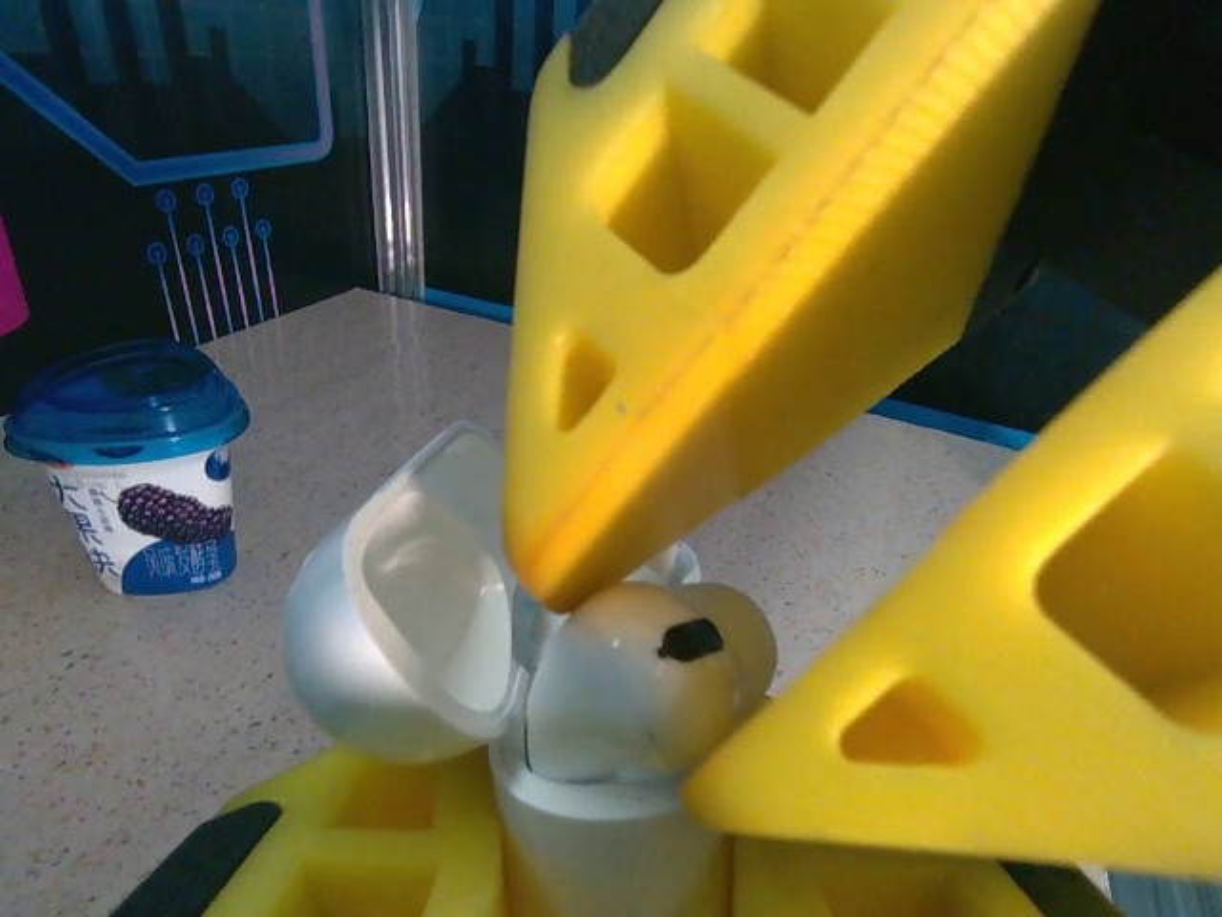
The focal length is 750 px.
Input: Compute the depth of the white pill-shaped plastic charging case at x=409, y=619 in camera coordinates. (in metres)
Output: 0.058 m
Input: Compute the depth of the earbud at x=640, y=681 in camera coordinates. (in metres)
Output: 0.054 m
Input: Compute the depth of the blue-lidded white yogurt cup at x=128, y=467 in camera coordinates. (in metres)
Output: 0.333 m
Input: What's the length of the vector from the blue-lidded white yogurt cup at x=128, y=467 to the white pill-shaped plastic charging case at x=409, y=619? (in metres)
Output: 0.342 m
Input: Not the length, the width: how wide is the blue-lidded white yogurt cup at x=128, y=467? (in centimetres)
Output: 9.5 cm
